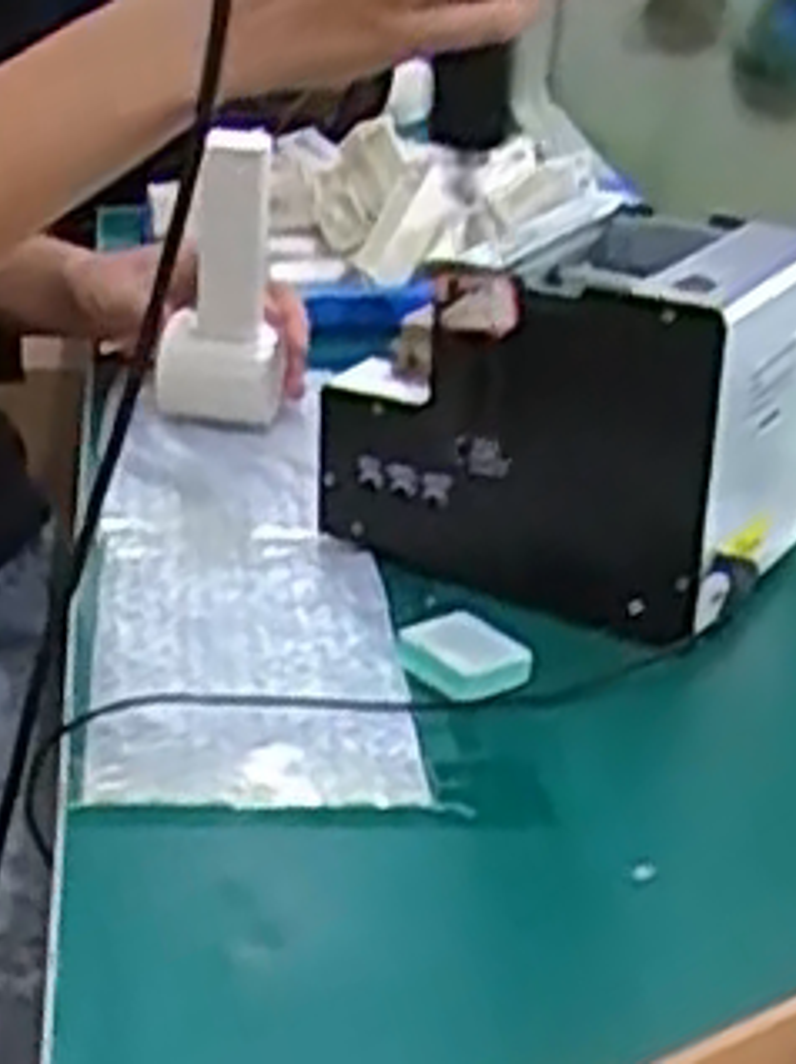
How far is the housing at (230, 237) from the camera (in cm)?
94.5
